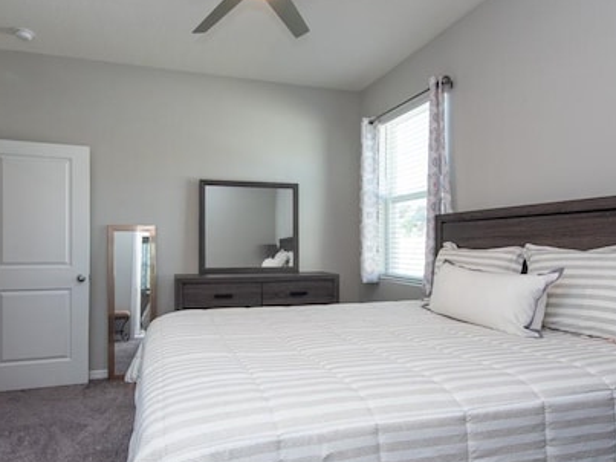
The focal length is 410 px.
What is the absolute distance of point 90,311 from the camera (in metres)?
3.37

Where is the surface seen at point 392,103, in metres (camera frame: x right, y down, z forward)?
(0.73, -1.15, 3.88)

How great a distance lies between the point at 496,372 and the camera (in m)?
1.32

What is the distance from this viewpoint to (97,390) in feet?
10.0

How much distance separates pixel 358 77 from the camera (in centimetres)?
404

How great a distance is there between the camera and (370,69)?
388 cm

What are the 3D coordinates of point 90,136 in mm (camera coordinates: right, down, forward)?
(-1921, -824, 3420)

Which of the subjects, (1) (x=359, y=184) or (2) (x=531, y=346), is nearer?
(2) (x=531, y=346)

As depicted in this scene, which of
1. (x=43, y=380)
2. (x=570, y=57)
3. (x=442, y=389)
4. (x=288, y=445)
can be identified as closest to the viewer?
(x=288, y=445)

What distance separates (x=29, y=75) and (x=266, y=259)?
2580mm

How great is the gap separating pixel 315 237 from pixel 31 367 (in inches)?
109

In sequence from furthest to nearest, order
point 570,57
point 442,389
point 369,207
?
point 369,207 → point 570,57 → point 442,389

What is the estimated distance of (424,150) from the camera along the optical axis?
3.57 m

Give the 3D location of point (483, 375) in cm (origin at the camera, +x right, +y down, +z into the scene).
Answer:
(52, 44, 129)

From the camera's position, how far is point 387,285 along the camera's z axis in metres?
3.97

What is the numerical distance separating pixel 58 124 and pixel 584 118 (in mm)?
3715

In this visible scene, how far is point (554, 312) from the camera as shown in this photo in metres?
1.94

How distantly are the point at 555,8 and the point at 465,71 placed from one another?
2.15 feet

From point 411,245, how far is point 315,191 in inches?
43.0

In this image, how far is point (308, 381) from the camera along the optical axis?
3.86 feet

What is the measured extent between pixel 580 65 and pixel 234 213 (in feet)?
8.78

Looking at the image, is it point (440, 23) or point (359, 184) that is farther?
point (359, 184)

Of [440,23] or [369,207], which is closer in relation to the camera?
[440,23]
